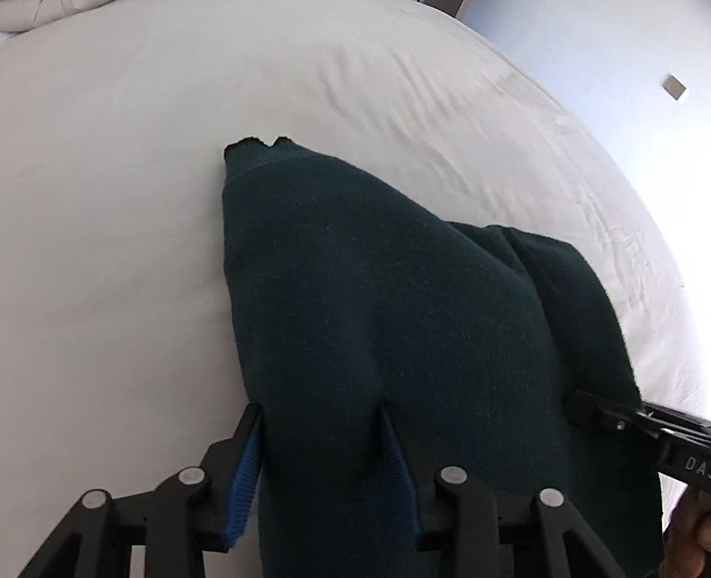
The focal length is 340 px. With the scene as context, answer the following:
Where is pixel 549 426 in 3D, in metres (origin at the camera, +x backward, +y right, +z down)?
(-0.160, 0.113, 0.074)

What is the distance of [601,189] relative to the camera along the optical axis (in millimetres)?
420

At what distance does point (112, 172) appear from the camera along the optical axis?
18.3 centimetres

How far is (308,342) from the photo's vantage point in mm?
128

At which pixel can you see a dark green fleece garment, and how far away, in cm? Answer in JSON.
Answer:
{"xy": [376, 300], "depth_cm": 15.3}

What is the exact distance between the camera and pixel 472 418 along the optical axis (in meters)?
0.14

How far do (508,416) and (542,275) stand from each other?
0.11 meters

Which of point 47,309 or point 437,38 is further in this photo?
point 437,38

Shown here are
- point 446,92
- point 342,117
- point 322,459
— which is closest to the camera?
point 322,459

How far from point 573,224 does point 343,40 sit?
378mm

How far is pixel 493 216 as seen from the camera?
274mm

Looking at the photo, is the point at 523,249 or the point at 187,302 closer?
the point at 187,302

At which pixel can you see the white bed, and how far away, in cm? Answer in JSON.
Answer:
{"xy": [69, 215], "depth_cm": 15.9}

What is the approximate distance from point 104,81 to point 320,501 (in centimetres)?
38.8

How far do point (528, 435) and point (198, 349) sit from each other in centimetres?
17.5

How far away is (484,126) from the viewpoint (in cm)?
36.6

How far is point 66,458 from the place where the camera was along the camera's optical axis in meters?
0.10

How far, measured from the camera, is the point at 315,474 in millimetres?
104

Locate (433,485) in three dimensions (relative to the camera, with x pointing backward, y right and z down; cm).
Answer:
(-7.4, 2.1, 4.9)
